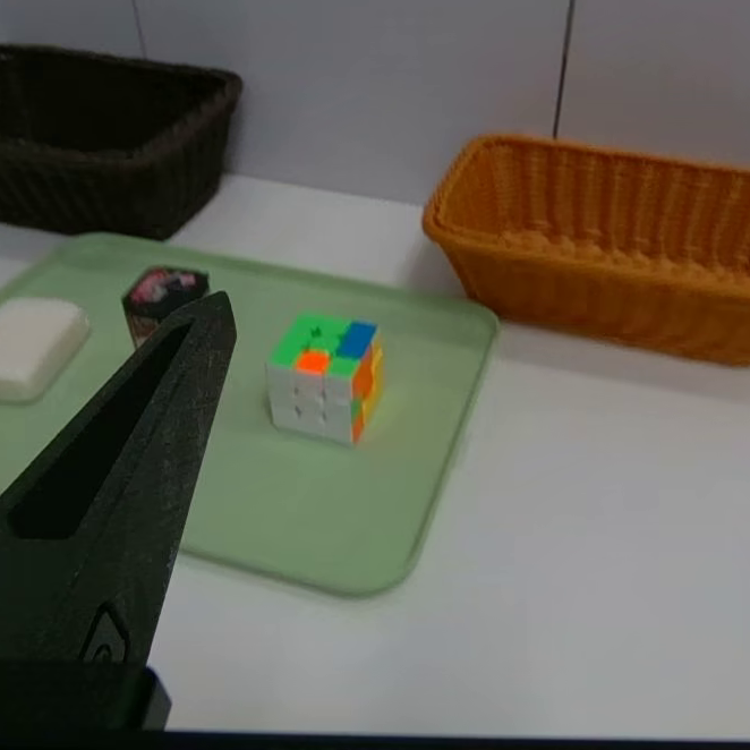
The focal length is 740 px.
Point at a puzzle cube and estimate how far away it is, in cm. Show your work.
Location: (323, 368)
Edges: (315, 435), (333, 317)
Span in pixels = sqrt((333 - 315)^2 + (435 - 317)^2) = 119 px
Actual span: about 7.5 cm
Distance = focal length * actual span / span in pixels = 740 * 7.5 / 119 = 46.6 cm
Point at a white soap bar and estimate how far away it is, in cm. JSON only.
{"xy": [16, 351], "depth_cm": 48.0}
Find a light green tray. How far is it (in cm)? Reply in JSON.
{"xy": [313, 508], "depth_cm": 42.5}
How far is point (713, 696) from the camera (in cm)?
34.8
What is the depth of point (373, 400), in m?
0.482
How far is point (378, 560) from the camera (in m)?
0.399
